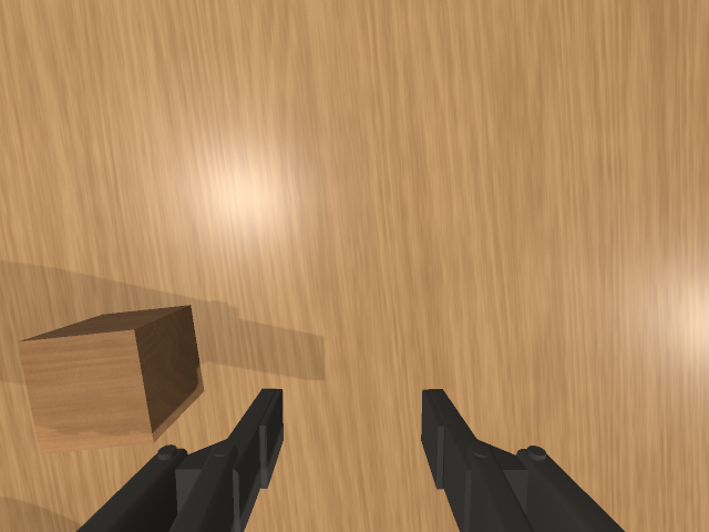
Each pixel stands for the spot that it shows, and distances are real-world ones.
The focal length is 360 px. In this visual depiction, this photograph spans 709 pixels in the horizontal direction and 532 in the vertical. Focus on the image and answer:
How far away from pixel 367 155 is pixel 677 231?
0.152 meters

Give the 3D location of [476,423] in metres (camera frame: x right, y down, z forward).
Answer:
(0.062, 0.080, 0.181)

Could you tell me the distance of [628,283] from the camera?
17.3 cm

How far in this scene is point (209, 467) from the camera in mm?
90

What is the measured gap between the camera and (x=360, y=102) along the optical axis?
6.56 inches

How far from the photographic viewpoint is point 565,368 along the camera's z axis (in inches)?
6.98

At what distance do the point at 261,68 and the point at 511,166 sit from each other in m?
0.125

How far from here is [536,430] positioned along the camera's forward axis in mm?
181

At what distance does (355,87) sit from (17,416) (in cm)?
23.7

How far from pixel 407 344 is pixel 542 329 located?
67mm

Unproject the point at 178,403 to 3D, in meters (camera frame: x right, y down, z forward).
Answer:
(-0.077, 0.061, 0.157)

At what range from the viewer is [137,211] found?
6.81 inches

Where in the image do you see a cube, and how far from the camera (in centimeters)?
(112,378), 13.5 centimeters

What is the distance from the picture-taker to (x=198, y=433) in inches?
7.23

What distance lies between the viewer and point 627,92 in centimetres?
16.4
